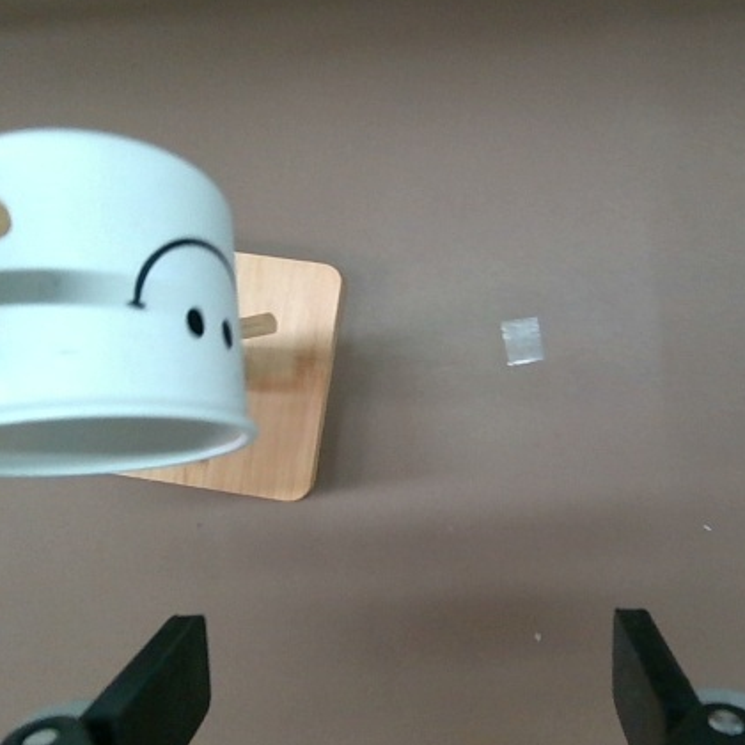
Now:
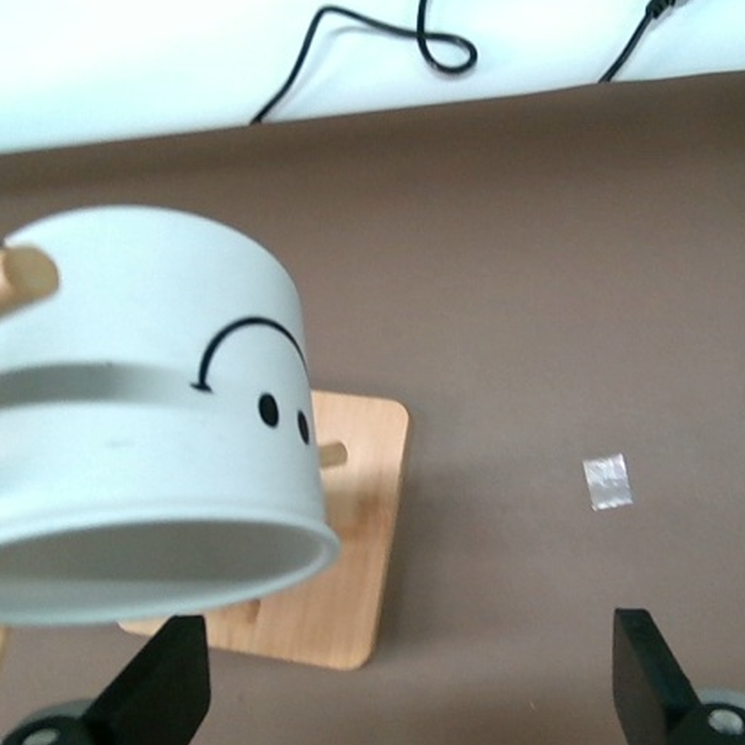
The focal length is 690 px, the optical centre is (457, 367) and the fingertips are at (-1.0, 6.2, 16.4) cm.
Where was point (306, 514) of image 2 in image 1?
[227, 409]
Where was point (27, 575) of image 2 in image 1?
[0, 446]
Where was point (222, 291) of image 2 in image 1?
[155, 215]
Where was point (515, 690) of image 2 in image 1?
[437, 517]
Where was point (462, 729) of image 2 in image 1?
[391, 548]
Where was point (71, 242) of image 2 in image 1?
[14, 165]
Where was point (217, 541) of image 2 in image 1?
[155, 428]
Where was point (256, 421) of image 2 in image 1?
[184, 333]
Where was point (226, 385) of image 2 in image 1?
[158, 302]
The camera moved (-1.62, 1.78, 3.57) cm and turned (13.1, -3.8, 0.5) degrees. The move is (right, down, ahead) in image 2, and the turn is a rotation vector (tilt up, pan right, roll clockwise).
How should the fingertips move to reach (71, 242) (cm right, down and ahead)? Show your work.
Same point in image 1: (14, 165)
Lens distortion: small
Corrected for the turn = (14, 165) rotated by (-13.1, 3.8, -0.5) degrees = (90, 336)
Shift in y = 336 - 242 = 94 px
Pixels from centre = 336 - 367 = -31 px
Depth = (focal length * move down - pixels from centre * move ahead) / shift = (690 * 1.78 - (-31) * 3.57) / 94 = (1228.2 - (-110.67)) / 94 = 1338.87 / 94 = 14.2 cm
Right of the camera = (x - centre x) * depth / focal length = (71 - 457) * 14.2 / 690 = -7.9 cm
Down from the camera = (y - centre y) * depth / focal length = (242 - 367) * 14.2 / 690 = -2.6 cm
Offset = (right, down, depth) - fingertips = (-7.9, -2.6, 14.2) - (-1.0, 6.2, 16.4) = (-6.9, -8.8, -2.2) cm
Between the fingers? no
